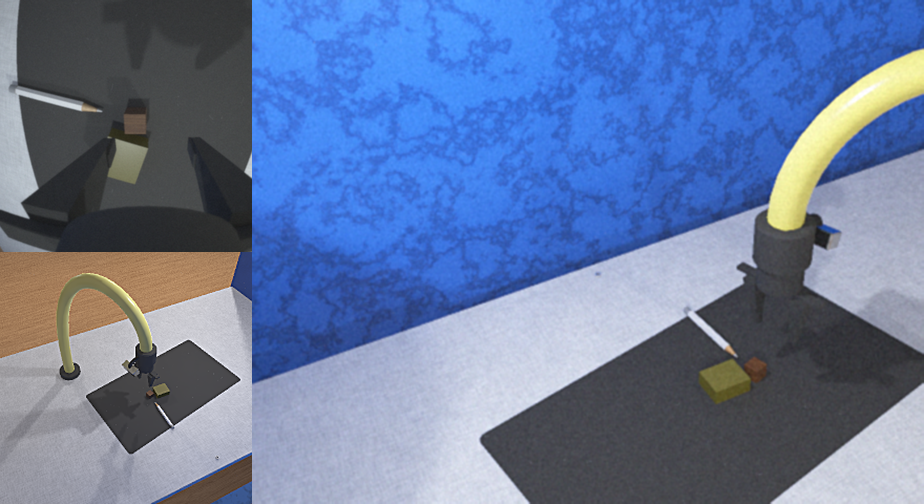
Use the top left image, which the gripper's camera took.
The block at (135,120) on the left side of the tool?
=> yes
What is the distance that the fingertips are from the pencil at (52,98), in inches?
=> 5.4 in
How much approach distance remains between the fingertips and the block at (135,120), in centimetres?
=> 6.3 cm
